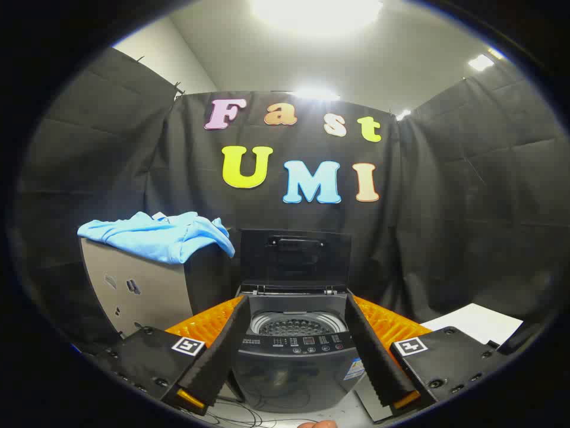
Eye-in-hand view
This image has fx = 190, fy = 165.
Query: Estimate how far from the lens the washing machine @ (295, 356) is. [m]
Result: Roughly 0.297 m.
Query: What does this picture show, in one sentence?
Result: A fisheye view from a two-fingered gripper facing a dark top-loading washing machine with its lid open, with a light blue garment on a stand to the left and colorful letters on a black curtain behind.
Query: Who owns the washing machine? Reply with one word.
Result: Unknown
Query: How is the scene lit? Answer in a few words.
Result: Bright overhead ceiling lights
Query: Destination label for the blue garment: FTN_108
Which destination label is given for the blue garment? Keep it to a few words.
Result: FTN_108
